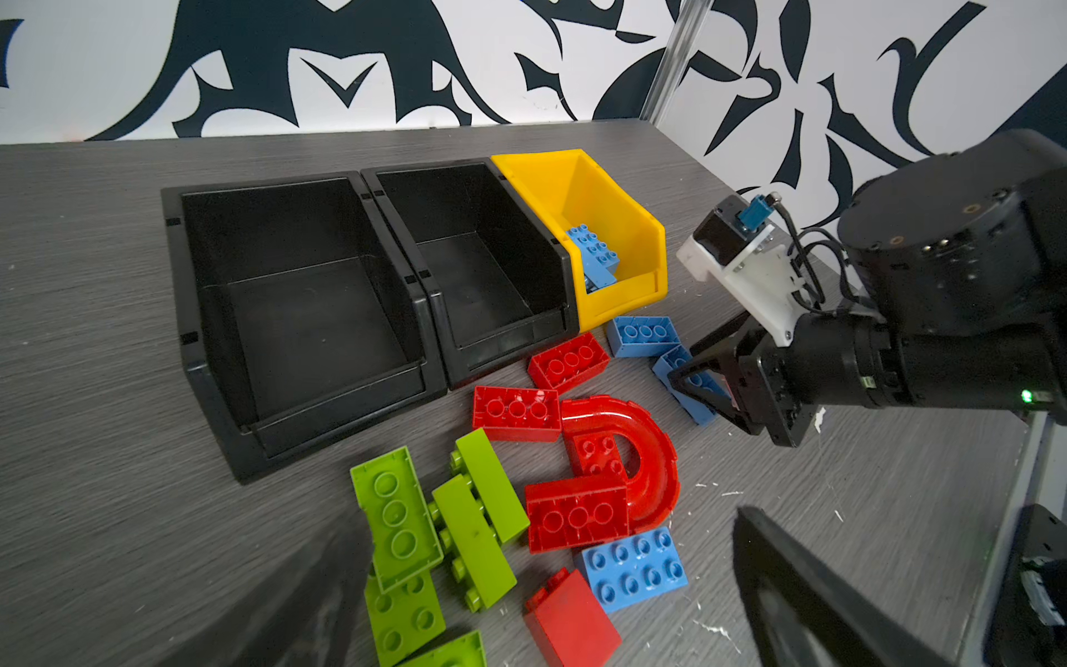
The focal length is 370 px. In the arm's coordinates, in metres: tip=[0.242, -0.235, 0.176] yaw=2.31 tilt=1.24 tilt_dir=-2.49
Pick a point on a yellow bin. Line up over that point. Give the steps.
Yellow bin: pixel (564, 186)
Where the gripper would land: (472, 627)
Error right in the picture: about 0.057 m
Error up in the picture: about 0.383 m
Picture right, in the arm's axes = (cos(yaw), sin(yaw)) = (cos(2.31), sin(2.31)) = (-0.674, 0.739)
Picture up, in the arm's axes = (-sin(yaw), cos(yaw)) = (-0.739, -0.674)
Move = error right * picture right + error up * picture up = 0.057 * (-0.674, 0.739) + 0.383 * (-0.739, -0.674) = (-0.321, -0.216) m
Goal = tip + move = (0.242, -0.235) + (-0.321, -0.216) = (-0.079, -0.451) m
Distance to move = sqrt((-0.321)^2 + (-0.216)^2) = 0.387 m
Already lined up (within 0.02 m)? 0.387 >= 0.02, so no
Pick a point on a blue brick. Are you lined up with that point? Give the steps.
Blue brick: pixel (631, 568)
Where the gripper would land: (472, 627)
Error right in the picture: about 0.094 m
Error up in the picture: about 0.027 m
Picture right, in the arm's axes = (cos(yaw), sin(yaw)) = (cos(2.31), sin(2.31)) = (-0.674, 0.739)
Picture up, in the arm's axes = (-sin(yaw), cos(yaw)) = (-0.739, -0.674)
Move = error right * picture right + error up * picture up = 0.094 * (-0.674, 0.739) + 0.027 * (-0.739, -0.674) = (-0.083, 0.051) m
Goal = tip + move = (0.242, -0.235) + (-0.083, 0.051) = (0.159, -0.184) m
Distance to move = sqrt((-0.083)^2 + 0.051^2) = 0.097 m
Lined up (within 0.02 m)? 0.097 >= 0.02, so no
